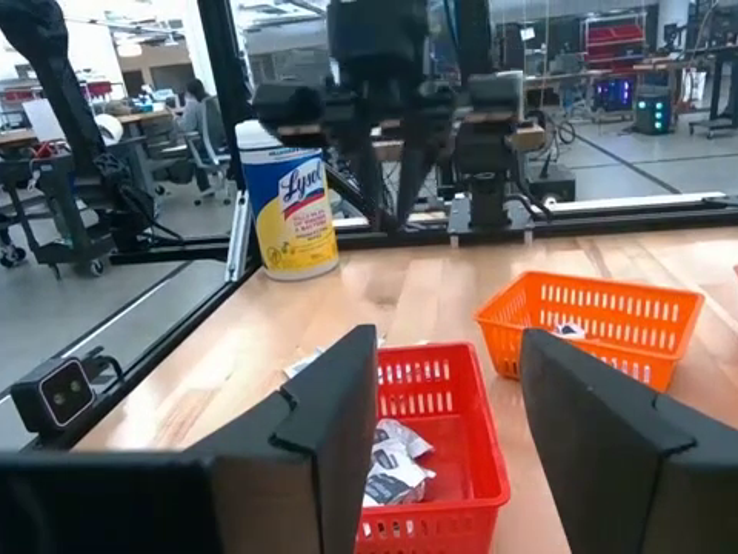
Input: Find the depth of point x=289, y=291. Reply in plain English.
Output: The camera sees point x=289, y=291 at a depth of 693 mm.
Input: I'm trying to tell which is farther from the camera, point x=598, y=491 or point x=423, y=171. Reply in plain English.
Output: Between point x=598, y=491 and point x=423, y=171, the one lying at greater depth is point x=423, y=171.
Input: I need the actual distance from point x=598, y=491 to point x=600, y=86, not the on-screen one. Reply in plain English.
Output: Point x=600, y=86 lies at a distance from point x=598, y=491 of about 4650 mm.
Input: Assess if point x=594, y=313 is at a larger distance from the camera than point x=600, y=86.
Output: No
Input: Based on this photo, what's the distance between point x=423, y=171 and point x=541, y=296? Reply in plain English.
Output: From point x=423, y=171 to point x=541, y=296 it is 215 mm.
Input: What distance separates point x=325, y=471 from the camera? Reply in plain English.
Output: In this image, the depth of point x=325, y=471 is roughly 66 mm.
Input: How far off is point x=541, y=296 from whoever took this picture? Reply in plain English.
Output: From the lens, point x=541, y=296 is about 485 mm away.
